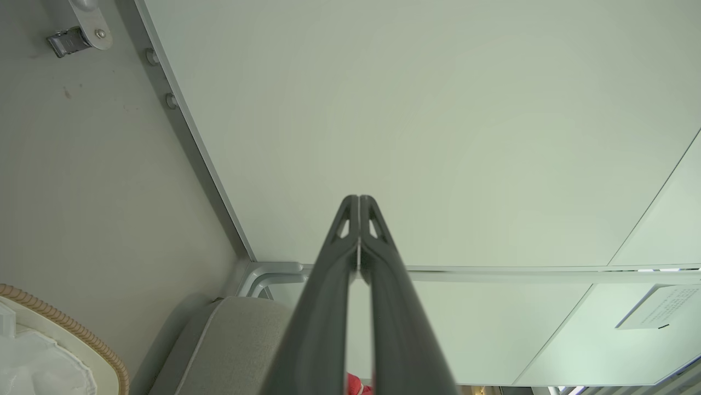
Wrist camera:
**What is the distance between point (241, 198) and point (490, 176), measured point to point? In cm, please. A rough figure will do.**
65

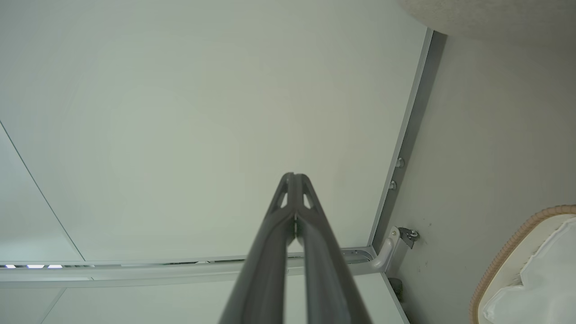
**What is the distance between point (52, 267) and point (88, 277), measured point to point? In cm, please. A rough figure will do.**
16

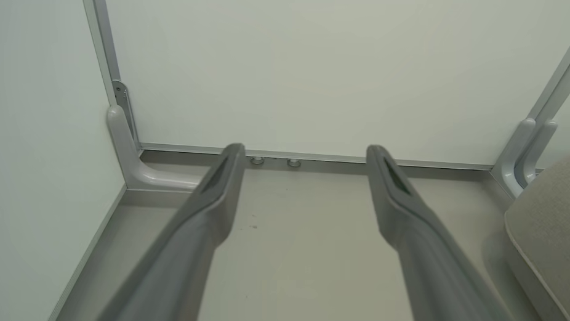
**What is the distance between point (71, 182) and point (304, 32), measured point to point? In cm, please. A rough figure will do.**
46

